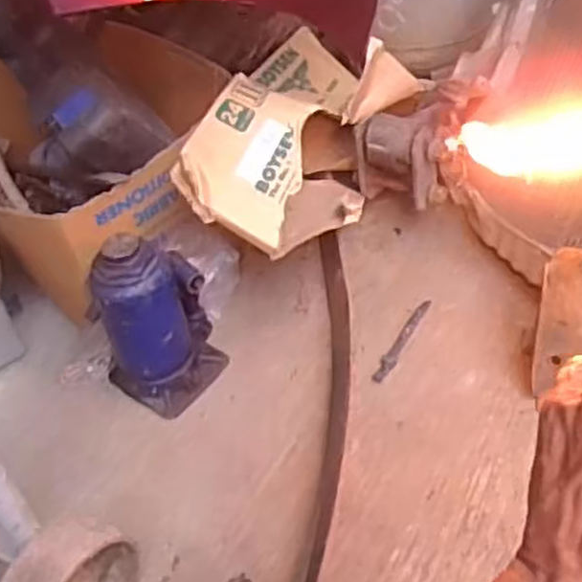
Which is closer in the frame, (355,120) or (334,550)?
(334,550)

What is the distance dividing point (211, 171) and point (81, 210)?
6.69 inches

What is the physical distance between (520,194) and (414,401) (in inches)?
11.74

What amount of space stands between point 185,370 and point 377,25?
26.91 inches

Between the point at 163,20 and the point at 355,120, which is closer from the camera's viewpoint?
the point at 355,120

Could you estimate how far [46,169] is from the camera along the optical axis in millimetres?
1206

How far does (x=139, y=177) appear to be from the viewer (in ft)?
3.190

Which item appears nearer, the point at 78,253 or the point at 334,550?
the point at 334,550

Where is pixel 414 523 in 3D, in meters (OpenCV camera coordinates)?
(0.135, 0.247, 0.862)

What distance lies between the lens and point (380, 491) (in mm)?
870

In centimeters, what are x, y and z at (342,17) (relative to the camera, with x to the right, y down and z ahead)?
(7.3, -39.5, 106.3)

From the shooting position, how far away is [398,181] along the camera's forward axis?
113.0cm

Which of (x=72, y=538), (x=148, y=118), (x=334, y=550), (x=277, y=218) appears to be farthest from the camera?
(x=148, y=118)

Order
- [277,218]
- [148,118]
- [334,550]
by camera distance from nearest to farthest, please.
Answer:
1. [334,550]
2. [277,218]
3. [148,118]

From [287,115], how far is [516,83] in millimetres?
308

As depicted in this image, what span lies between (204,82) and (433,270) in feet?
1.456

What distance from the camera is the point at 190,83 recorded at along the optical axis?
1150 mm

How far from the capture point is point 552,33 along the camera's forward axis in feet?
3.198

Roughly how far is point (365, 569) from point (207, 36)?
85.2 centimetres

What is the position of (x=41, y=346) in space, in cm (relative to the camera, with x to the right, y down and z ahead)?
(-34.6, 7.2, 111.3)

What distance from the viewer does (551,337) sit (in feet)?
2.942

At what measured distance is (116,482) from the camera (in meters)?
0.916

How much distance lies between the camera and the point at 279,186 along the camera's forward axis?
0.939 metres
